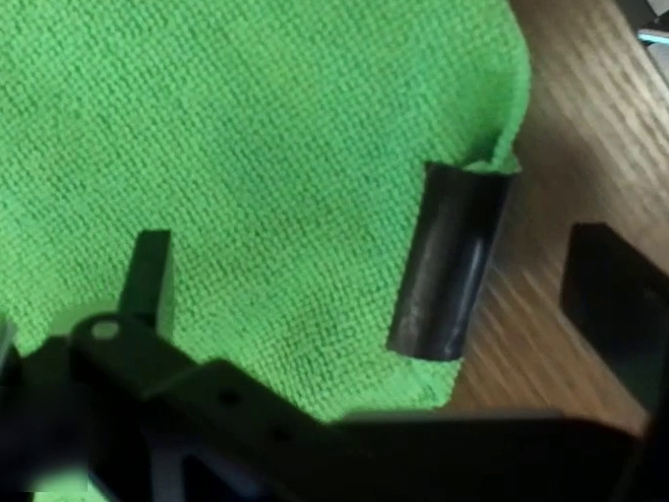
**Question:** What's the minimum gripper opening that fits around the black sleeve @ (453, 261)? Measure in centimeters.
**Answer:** 1.7 centimeters

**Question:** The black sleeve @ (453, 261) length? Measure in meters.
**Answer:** 0.045 meters

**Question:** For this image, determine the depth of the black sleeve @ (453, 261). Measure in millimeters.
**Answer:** 161 millimeters

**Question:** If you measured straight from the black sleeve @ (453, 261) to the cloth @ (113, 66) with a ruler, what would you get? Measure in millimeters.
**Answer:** 91 millimeters

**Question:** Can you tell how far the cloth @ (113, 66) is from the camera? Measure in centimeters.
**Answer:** 17.4 centimeters

